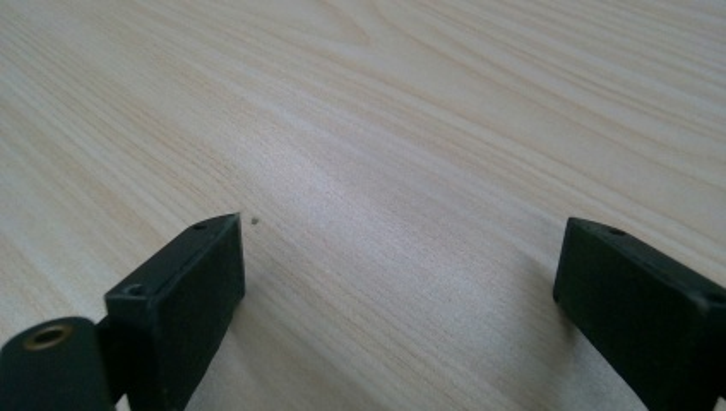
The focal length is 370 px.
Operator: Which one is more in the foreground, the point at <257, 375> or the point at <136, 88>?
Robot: The point at <257, 375>
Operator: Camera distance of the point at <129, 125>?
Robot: 130 millimeters
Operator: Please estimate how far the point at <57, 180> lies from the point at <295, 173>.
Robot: 77 millimeters
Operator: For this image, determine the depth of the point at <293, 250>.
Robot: 108 millimeters
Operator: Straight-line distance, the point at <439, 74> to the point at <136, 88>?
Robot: 114 millimeters
